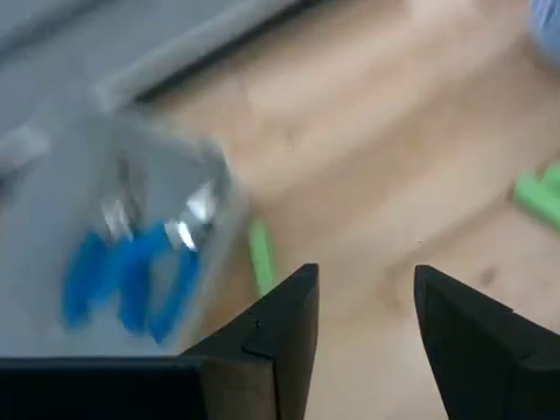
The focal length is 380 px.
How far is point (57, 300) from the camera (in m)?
0.303
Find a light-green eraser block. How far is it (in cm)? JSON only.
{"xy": [534, 197], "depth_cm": 29.8}
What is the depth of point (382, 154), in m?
0.326
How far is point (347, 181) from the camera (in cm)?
32.3
